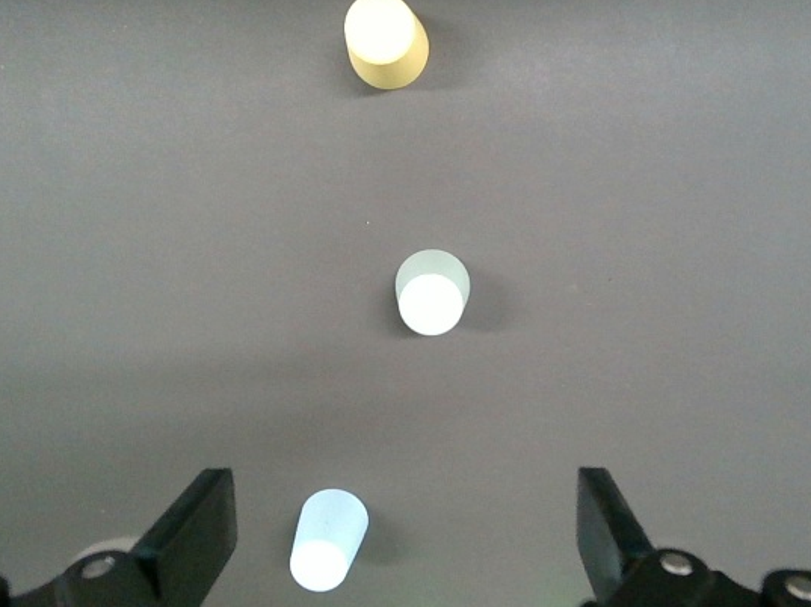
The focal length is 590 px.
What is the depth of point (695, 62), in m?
0.56
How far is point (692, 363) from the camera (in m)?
0.62
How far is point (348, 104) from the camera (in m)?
0.57
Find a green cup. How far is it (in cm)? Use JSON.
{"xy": [432, 292], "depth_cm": 51.4}
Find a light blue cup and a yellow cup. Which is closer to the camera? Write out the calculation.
Light blue cup: at (328, 539), depth ≈ 57.8 cm
Yellow cup: at (385, 40), depth ≈ 47.4 cm
Comparison: 47.4 < 57.8
Closer: yellow cup
